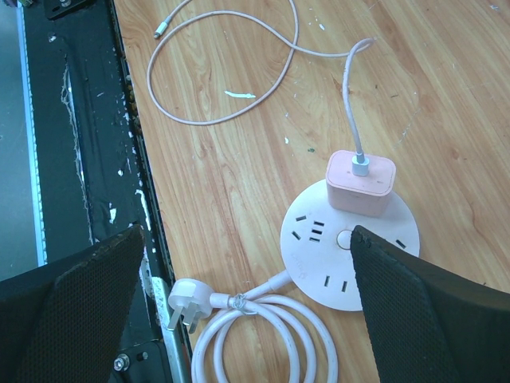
Input: From the camera's view, which side of the gripper is the round white socket on, right or left?
Output: Right
Input: Going by the picture, should the plug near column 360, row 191 be shifted right or left to make it less off-centre?
Output: Left
Input: If the plug were moved to the opposite side of the gripper, would it then be to the right of the gripper from the camera's view?
Output: No
